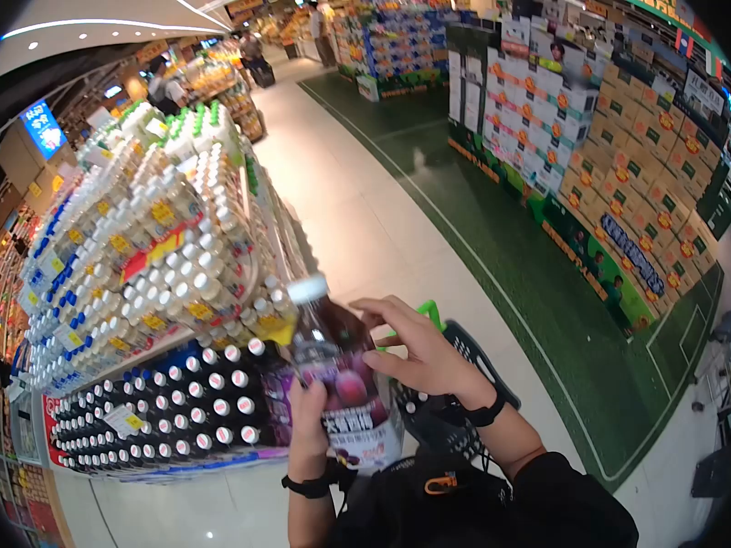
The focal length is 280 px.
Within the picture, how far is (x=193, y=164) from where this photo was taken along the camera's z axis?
959mm

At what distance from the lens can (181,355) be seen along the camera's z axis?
3.200ft

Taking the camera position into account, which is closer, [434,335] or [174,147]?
[434,335]

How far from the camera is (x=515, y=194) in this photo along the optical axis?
7.015ft

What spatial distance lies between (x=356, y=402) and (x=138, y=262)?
876mm

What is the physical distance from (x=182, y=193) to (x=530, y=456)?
0.949 metres

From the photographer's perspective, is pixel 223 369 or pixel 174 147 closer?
pixel 223 369

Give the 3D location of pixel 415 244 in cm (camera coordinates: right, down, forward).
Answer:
(38.8, -23.1, 214.1)

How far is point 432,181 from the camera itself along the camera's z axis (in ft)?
8.274

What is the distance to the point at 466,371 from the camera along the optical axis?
29.0 centimetres

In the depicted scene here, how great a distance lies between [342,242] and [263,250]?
1189 millimetres

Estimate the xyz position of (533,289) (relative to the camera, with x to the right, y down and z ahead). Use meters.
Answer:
(1.209, 0.110, 1.759)

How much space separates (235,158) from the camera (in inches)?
45.01

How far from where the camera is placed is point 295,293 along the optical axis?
0.883 ft

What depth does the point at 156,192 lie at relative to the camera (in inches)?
23.13

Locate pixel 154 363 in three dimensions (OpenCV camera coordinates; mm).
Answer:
(-902, 384, 905)

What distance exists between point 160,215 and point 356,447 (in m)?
0.755

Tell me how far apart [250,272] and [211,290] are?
0.610 ft

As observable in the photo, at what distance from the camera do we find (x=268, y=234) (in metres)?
1.237

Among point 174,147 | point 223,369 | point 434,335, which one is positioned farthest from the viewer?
point 174,147

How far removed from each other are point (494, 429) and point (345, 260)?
1.792m

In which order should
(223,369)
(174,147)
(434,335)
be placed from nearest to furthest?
(434,335) < (223,369) < (174,147)
